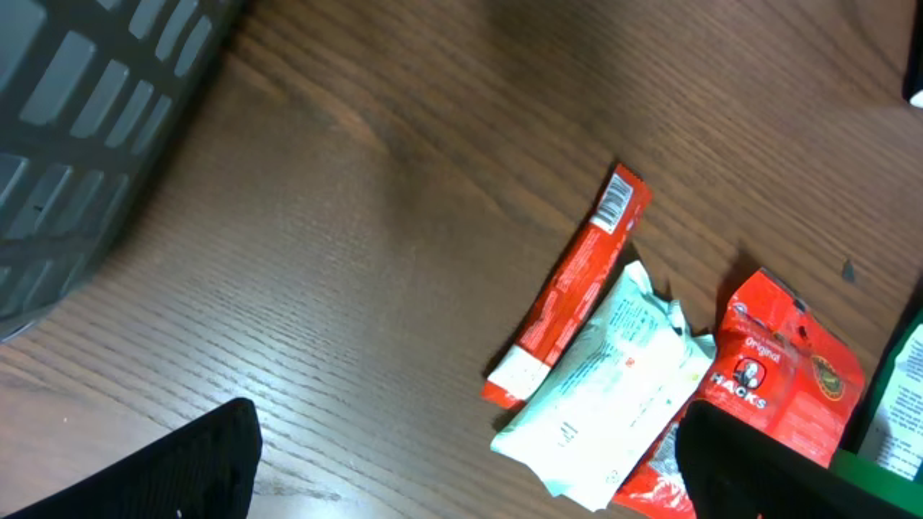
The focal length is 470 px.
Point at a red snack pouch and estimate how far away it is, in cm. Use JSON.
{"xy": [568, 296], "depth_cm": 26.8}
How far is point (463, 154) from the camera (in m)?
0.263
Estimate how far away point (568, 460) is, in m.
0.263
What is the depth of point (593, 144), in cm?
27.7
